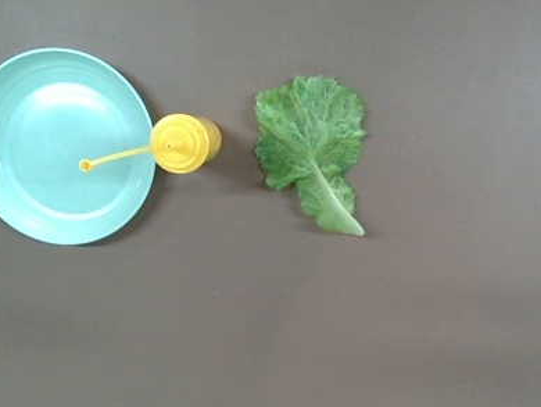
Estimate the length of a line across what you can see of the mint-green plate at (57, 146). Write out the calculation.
Actual size: about 19.9 cm
Edge pixels: (59, 49), (59, 243)
Size in the image = 243 - 49 = 194 px
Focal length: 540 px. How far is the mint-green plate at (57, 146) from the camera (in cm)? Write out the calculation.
Distance = focal length * actual size / size in the image = 540 * 19.9 / 194 = 55.4 cm
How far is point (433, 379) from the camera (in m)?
0.611
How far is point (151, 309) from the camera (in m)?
0.605
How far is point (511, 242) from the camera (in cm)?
57.9
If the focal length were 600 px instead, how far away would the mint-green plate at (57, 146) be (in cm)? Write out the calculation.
Distance = focal length * actual size / size in the image = 600 * 19.9 / 194 = 61.5 cm
